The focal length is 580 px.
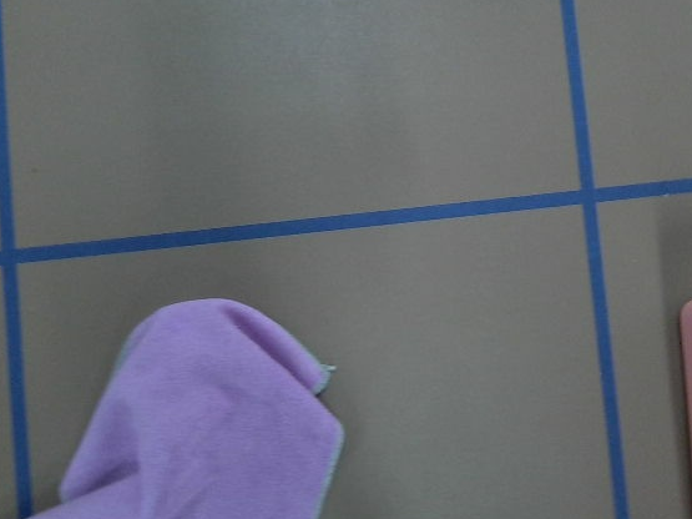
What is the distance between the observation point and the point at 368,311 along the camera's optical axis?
399mm

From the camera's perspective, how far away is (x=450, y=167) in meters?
0.40

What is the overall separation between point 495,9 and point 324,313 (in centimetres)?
24.6

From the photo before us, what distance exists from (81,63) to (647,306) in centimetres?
42.8

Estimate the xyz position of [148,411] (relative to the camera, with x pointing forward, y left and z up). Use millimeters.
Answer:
(342, 115, -88)

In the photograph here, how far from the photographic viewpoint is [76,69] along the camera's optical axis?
39.6cm

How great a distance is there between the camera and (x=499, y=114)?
401 millimetres

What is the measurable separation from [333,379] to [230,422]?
7.3cm

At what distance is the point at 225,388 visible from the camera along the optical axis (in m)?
0.36

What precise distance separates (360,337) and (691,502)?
259 mm

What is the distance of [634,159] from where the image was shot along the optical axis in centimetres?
40.2

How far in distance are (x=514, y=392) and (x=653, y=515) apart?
0.13 metres

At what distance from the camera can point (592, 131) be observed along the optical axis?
40.1 cm

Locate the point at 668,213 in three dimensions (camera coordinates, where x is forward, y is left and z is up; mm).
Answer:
(402, -229, 32)

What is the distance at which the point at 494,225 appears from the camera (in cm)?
40.0

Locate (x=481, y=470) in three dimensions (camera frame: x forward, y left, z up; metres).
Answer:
(0.400, -0.094, -0.146)

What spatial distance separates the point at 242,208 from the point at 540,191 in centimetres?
20.8

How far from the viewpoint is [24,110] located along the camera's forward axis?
0.40 metres
